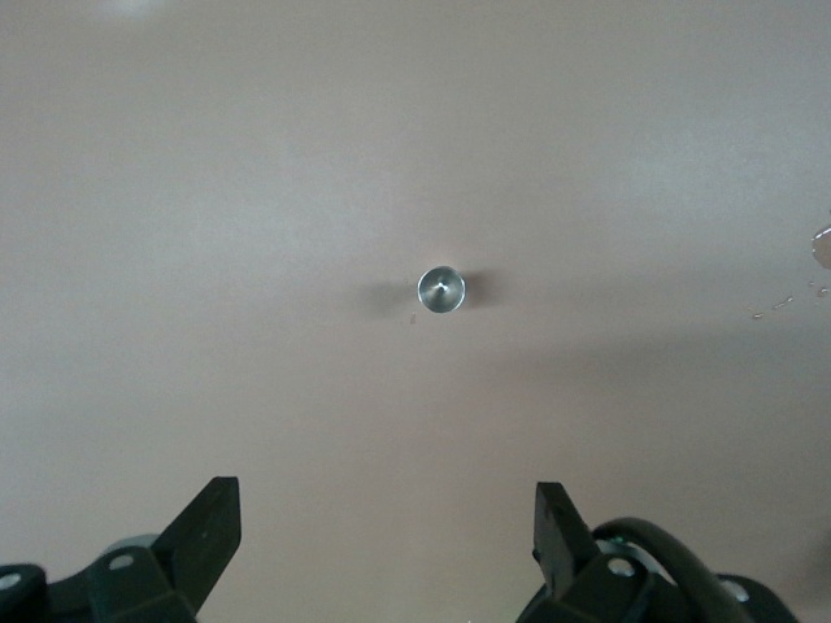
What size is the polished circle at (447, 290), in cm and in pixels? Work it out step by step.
True span ≈ 5.1 cm
Edge pixels: (417, 290), (465, 290)
Span in the image = 465 − 417 = 48 px
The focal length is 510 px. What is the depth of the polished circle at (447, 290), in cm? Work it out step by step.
Depth = focal length × true span ÷ span in the image = 510 × 5.1 ÷ 48 = 54.2 cm
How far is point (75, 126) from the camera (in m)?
0.62
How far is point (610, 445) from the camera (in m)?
0.65
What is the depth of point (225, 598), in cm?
70.8
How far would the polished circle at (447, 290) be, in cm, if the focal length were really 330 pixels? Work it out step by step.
Depth = focal length × true span ÷ span in the image = 330 × 5.1 ÷ 48 = 35.1 cm
